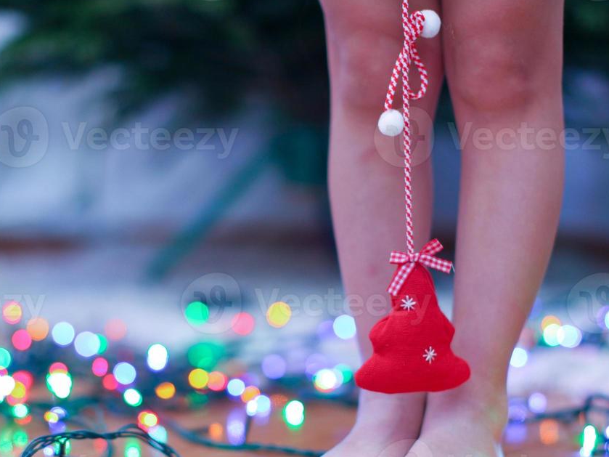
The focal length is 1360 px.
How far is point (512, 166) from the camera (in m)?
1.027
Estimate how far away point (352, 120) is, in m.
1.080
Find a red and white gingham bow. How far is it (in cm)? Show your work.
Pixel: (413, 260)
Endpoints: (387, 288), (442, 248)
Span in pixels = sqrt((442 - 387)^2 + (288 - 248)^2) = 68 px
True span: about 4.8 cm
Distance = focal length * true span / span in pixels = 1360 * 4.8 / 68 = 96.0 cm
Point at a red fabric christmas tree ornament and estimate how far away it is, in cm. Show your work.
Pixel: (414, 340)
Endpoints: (406, 392), (432, 240)
Span in pixels = sqrt((432 - 406)^2 + (392 - 240)^2) = 154 px
True span: about 10.9 cm
Distance = focal length * true span / span in pixels = 1360 * 10.9 / 154 = 96.3 cm
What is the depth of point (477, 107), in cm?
104.2
